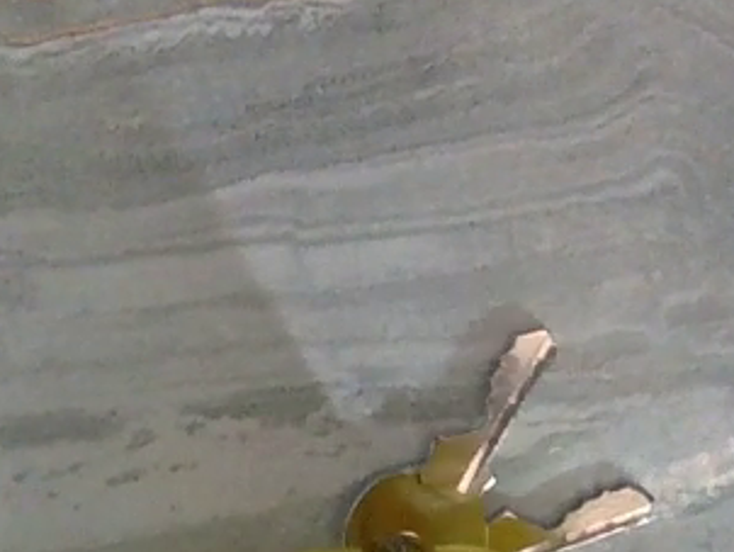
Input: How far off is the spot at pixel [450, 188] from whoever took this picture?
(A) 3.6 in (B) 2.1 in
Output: A
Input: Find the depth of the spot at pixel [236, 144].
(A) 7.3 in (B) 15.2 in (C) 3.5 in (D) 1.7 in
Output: C
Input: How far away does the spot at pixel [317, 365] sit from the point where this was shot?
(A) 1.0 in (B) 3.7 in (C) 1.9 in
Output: B
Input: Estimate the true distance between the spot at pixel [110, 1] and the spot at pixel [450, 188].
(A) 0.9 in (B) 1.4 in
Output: B
